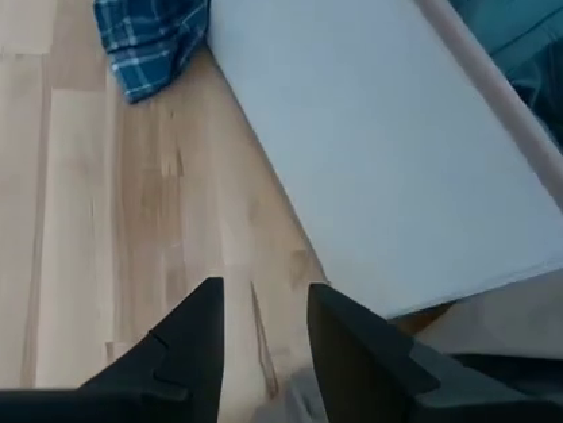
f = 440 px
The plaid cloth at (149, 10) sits 0.324 m from the gripper's fingertips.
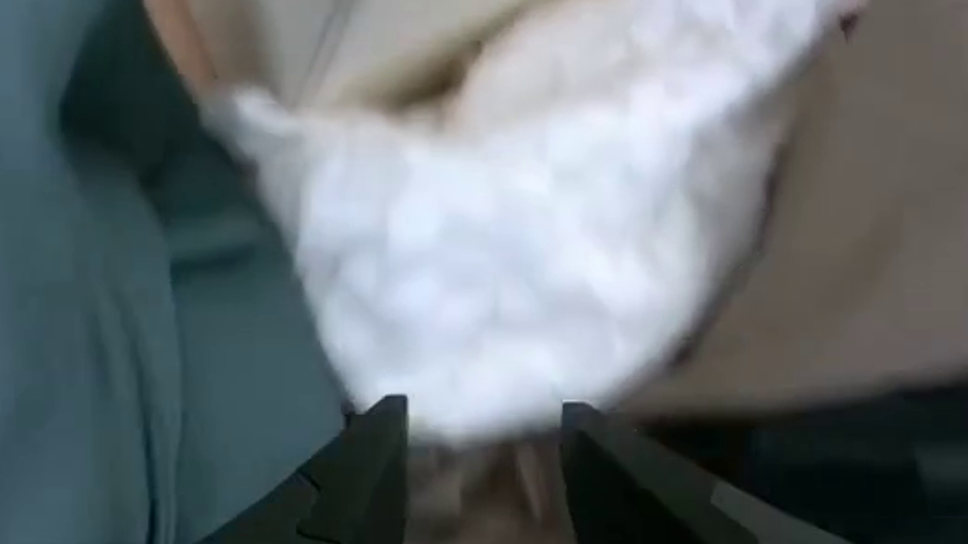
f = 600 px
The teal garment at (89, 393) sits 0.072 m from the gripper's fingertips.
